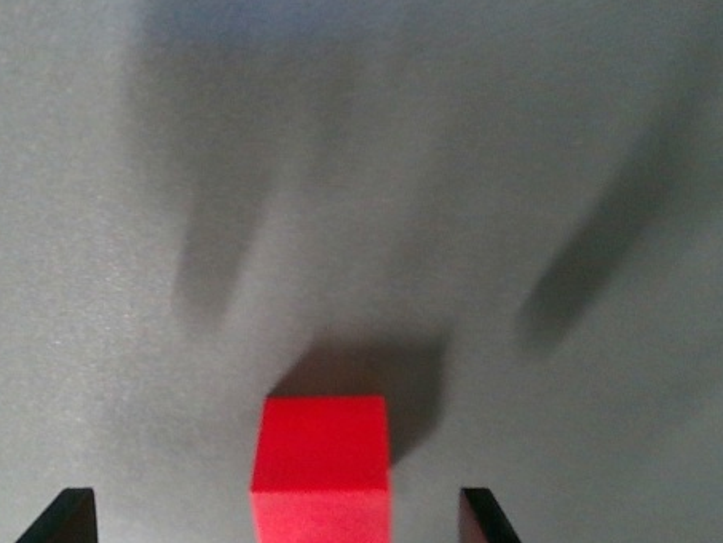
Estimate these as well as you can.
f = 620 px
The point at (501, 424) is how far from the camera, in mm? ~177 millimetres
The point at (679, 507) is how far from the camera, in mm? ~195 millimetres
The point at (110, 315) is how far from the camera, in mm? ~157 millimetres
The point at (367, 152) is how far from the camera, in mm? ~137 millimetres
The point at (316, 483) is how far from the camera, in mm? ~146 millimetres
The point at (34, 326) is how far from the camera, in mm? ~158 millimetres
